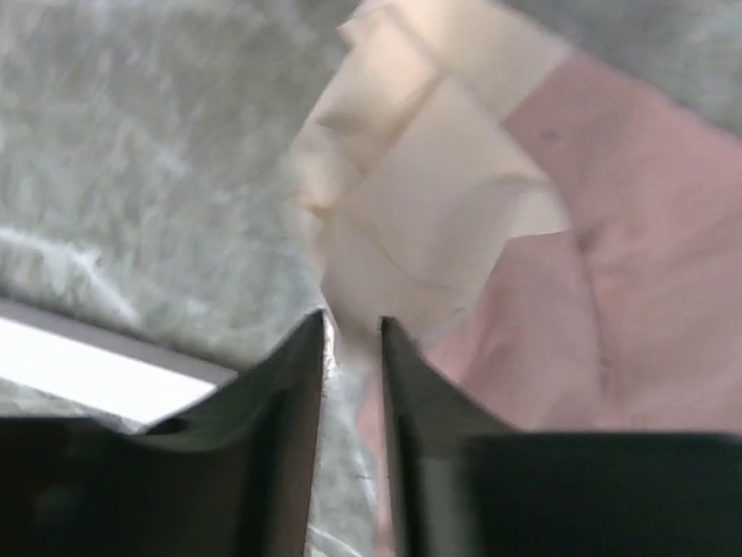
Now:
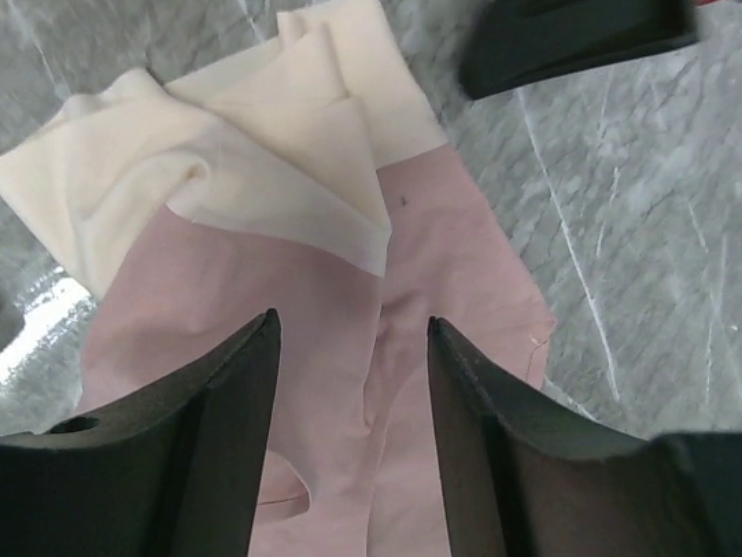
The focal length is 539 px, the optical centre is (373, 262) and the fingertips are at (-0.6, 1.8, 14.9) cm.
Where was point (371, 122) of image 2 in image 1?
[475, 82]
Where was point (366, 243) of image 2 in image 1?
[520, 209]
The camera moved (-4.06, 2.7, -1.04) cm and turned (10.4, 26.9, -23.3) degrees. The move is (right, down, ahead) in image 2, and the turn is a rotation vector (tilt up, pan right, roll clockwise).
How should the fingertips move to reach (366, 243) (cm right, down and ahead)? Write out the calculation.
Match in image 1: (520, 209)
Lens distortion: small
With the camera's turn undone = (520, 209) rotated by (-10.4, -26.9, 23.3) degrees = (257, 317)
Disparity in x = 257 − 366 = -109 px
Pixels from centre = 257 − 373 = -116 px
Depth = (focal length × move right − pixels from centre × move ahead) / disparity = (539 × (-4.06) − (-116) × (-1.04)) / (-109) = (-2188.34 − 120.64) / (-109) = -2308.98 / (-109) = 21.2 cm
Right of the camera = (x − centre x) × depth / focal length = (366 − 373) × 21.2 / 539 = -0.3 cm
Down from the camera = (y − centre y) × depth / focal length = (243 − 262) × 21.2 / 539 = -0.7 cm
From the fingertips = (right, down, depth) − fingertips = (-0.3, -0.7, 21.2) − (-0.6, 1.8, 14.9) = (0.3, -2.5, 6.3) cm
Between the fingers? no
